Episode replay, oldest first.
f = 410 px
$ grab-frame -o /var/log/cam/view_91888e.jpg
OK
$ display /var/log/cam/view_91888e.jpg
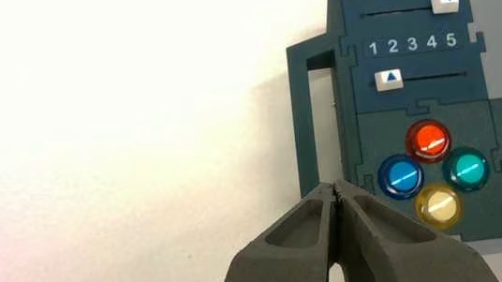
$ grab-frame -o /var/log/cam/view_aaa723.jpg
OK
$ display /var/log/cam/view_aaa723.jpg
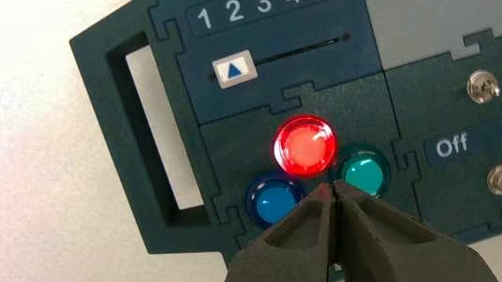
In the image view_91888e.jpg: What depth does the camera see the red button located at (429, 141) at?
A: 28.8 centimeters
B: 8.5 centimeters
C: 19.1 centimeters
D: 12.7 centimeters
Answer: A
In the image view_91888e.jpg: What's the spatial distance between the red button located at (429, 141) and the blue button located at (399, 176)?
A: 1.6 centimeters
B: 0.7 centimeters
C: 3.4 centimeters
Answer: C
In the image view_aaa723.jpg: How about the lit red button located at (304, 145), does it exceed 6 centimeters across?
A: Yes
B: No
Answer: B
